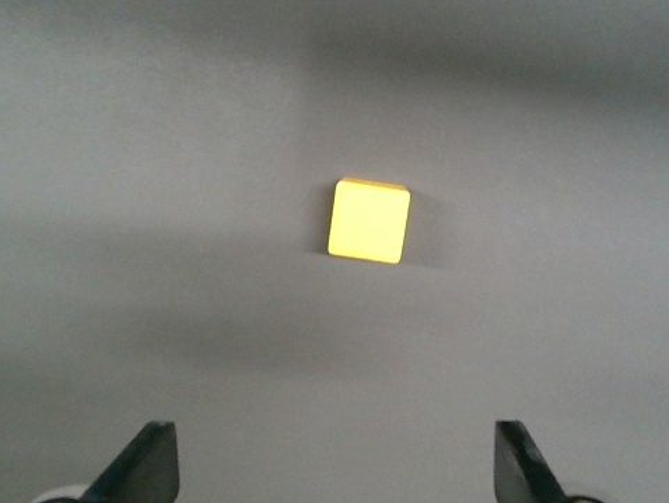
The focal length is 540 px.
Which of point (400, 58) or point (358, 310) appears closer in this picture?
point (400, 58)

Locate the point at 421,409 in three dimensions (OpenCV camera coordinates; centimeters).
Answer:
(7.2, 12.9, 44.0)

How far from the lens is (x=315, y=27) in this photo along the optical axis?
39.2 cm

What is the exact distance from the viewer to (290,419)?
1.475 ft

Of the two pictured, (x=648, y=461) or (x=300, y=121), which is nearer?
(x=300, y=121)

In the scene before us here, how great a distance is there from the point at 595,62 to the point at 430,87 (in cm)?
12.1

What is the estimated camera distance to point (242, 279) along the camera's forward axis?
1.411 feet

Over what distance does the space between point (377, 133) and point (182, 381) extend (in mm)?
254

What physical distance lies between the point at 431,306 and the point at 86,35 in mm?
329

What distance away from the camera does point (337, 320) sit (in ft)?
1.414

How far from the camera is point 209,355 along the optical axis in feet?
1.455

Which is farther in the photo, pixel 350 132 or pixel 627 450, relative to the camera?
pixel 627 450

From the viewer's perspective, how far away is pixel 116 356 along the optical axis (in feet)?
1.474

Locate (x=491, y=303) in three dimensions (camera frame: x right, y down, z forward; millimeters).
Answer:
(124, 41, 420)

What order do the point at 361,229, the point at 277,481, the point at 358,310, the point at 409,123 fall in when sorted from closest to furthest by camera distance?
the point at 361,229
the point at 409,123
the point at 358,310
the point at 277,481

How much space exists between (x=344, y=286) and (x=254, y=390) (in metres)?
0.115

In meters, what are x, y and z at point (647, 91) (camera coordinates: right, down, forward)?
(0.230, -0.117, 0.384)

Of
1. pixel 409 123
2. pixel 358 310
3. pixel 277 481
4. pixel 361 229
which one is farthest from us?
pixel 277 481

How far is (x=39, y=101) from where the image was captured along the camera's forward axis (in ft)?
1.364

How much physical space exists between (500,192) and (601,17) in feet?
0.469

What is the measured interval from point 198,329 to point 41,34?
250 mm

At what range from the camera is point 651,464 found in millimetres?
436

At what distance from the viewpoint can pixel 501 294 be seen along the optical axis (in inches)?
16.48
